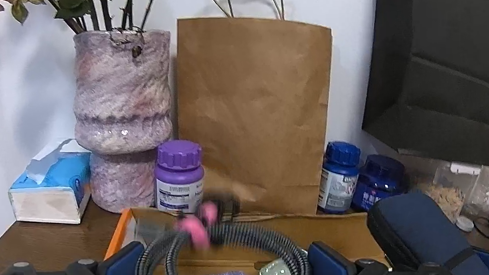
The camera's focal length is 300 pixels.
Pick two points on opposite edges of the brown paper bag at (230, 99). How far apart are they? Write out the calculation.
Physical size ≈ 20.1 cm
Opposite edges: (177, 96), (327, 107)
Apparent size = √((327 − 177)² + (107 − 96)²) = 150 px
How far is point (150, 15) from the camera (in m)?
0.386
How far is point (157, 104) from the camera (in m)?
0.351
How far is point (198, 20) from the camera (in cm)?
34.5
